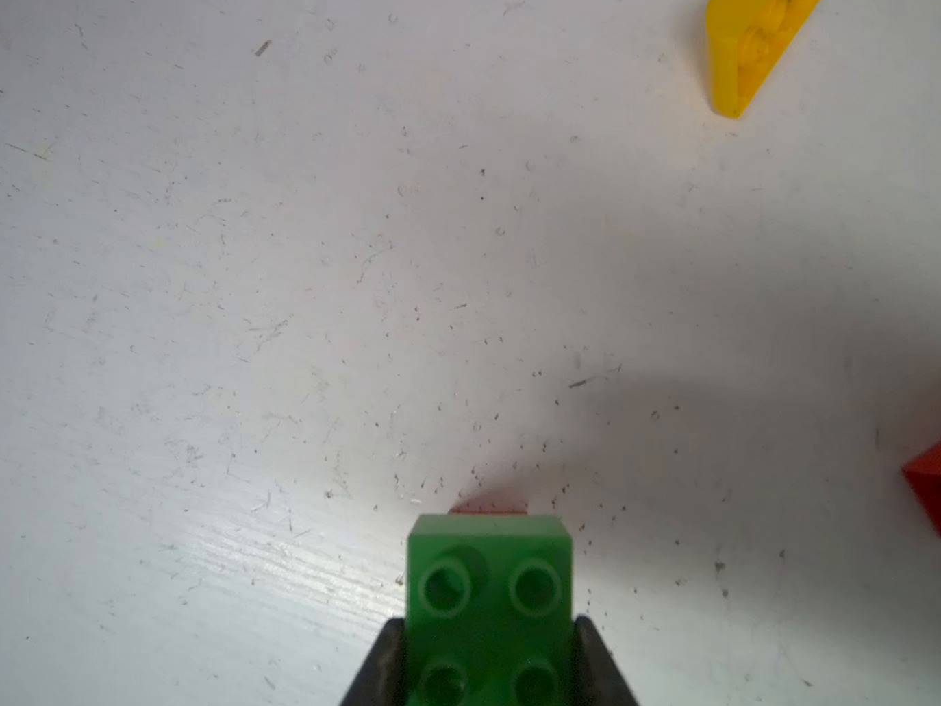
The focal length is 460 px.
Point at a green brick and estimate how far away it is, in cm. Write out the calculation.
Location: (489, 604)
Edges: (406, 654), (570, 656)
Apparent size = sqrt((570 - 406)**2 + (656 - 654)**2) = 164 px
Real size ~ 2.9 cm
Distance from the camera = focal length * real size / apparent size = 460 * 2.9 / 164 = 8.1 cm
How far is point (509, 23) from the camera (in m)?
0.20
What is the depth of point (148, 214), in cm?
19.1
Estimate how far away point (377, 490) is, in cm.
18.4
